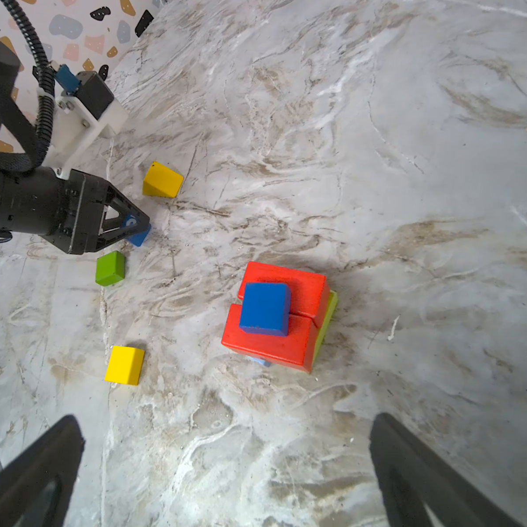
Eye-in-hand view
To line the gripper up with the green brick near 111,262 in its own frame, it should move 128 millimetres left and 66 millimetres down.
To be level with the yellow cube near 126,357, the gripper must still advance 148 millimetres.
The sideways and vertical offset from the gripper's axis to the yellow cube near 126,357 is 91 millimetres left and 113 millimetres down.
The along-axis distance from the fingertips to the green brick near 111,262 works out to 241 millimetres.
